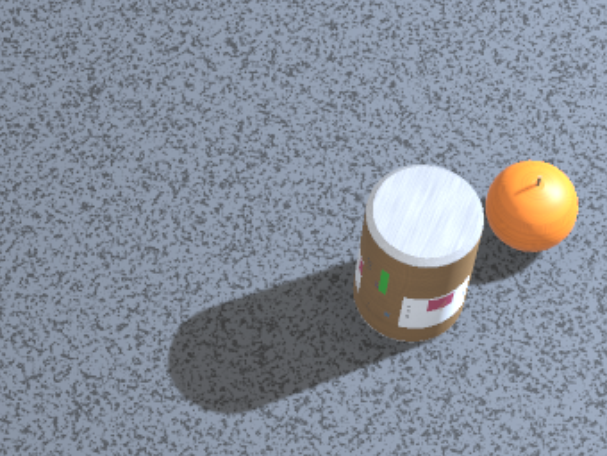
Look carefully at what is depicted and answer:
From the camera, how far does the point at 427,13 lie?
1.67m

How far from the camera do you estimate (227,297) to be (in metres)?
1.54

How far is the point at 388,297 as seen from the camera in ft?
4.88

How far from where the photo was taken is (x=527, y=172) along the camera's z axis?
1540 mm

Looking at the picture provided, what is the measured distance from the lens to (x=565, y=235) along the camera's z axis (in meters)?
1.55

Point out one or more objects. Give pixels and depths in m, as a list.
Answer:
- can (416, 253): 1.442 m

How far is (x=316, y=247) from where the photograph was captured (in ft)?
5.14

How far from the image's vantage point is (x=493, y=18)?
1667 mm
